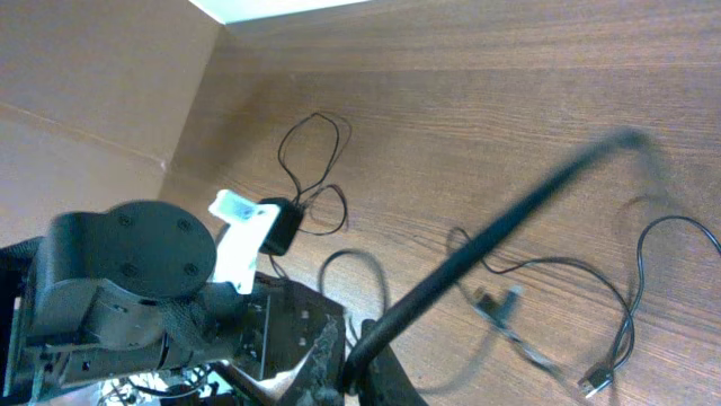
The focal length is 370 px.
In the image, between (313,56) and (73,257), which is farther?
(313,56)

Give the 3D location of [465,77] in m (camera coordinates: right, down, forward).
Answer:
(0.160, -0.184, 0.539)

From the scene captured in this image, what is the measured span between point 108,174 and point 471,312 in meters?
0.881

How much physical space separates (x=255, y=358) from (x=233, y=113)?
72.4cm

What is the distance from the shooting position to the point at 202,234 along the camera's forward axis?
0.195m

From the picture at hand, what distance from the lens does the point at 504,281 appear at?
438mm

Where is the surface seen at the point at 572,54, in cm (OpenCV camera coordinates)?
(27.4, -18.7, 46.0)

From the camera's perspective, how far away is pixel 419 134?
0.560 meters

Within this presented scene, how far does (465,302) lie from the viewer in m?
0.456

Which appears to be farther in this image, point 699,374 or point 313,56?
point 313,56

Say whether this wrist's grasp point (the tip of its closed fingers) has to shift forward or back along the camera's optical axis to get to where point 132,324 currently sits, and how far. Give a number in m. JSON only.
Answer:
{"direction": "forward", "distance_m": 0.078}

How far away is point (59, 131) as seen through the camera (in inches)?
31.10

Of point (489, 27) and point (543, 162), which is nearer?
point (543, 162)

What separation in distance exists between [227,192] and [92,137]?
73.8cm

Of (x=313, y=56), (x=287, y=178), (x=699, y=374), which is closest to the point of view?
(x=699, y=374)

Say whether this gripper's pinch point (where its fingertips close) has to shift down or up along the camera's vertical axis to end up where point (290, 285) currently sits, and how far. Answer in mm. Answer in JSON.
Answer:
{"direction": "down", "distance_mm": 29}

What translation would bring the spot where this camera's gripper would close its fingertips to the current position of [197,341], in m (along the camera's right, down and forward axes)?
(-0.098, 0.051, 0.130)

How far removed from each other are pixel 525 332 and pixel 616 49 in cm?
35.2

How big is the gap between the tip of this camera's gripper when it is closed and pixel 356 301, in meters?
0.465

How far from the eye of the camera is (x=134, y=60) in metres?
0.869

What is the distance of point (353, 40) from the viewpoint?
27.55 inches

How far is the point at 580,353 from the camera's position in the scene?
37.8cm

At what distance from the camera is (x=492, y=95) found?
0.509 metres

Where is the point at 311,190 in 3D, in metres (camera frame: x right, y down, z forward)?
(-0.082, -0.021, 0.657)

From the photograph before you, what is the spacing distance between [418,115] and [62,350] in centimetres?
50.4

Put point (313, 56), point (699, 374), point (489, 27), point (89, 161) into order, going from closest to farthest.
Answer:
point (699, 374) → point (489, 27) → point (313, 56) → point (89, 161)

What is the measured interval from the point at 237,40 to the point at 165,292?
3.083 feet
